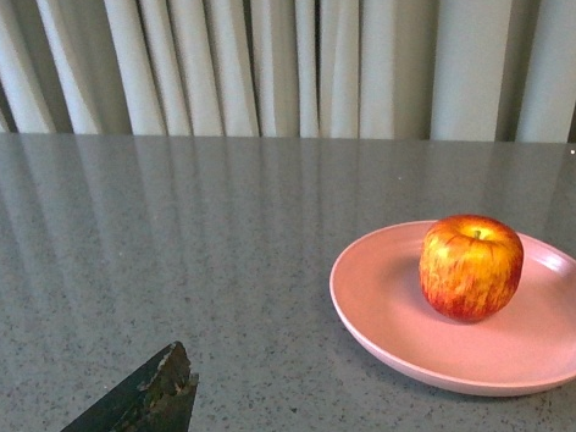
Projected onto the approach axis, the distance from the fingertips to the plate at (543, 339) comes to 17.4 cm.
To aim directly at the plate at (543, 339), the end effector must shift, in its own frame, down.
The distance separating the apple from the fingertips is 21.7 cm.
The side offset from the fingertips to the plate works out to 12.8 cm right.
